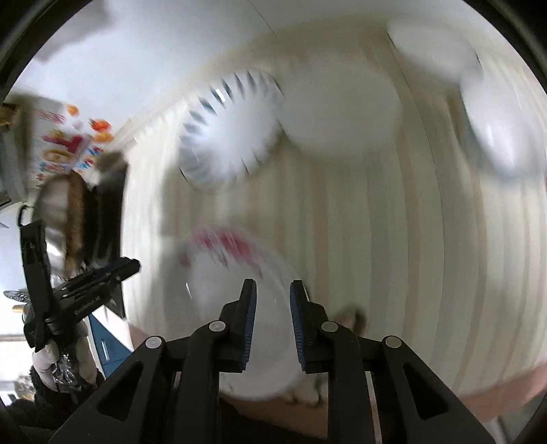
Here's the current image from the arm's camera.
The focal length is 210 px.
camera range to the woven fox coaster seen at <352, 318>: 18.2 cm
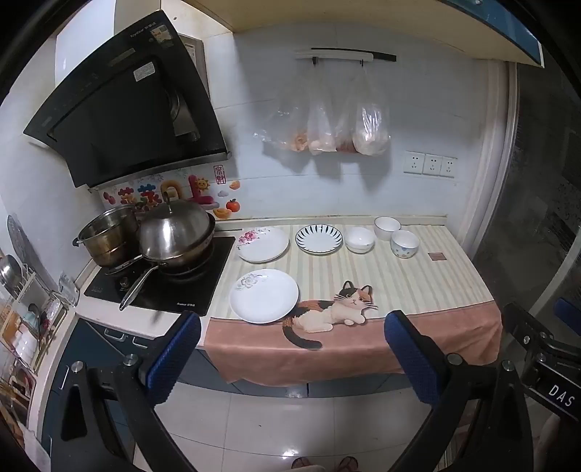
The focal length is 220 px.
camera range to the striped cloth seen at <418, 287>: 65.3 cm
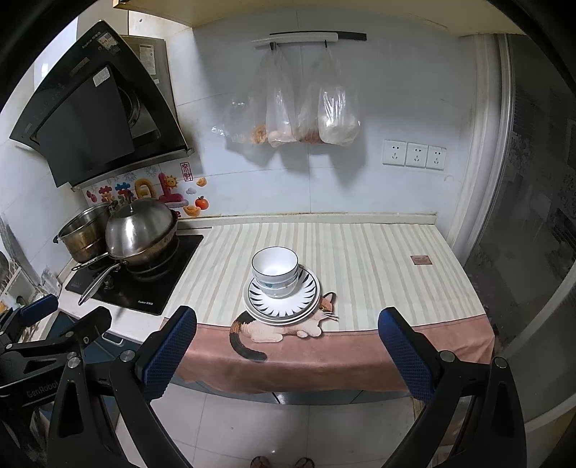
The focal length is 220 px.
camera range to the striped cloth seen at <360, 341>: 48.3 cm
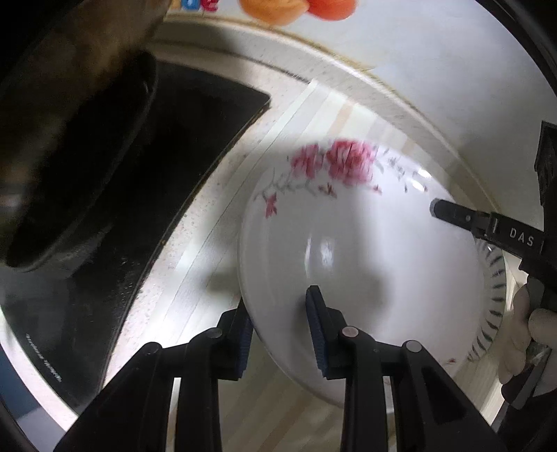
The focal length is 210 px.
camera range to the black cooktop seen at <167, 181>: 18.1 cm
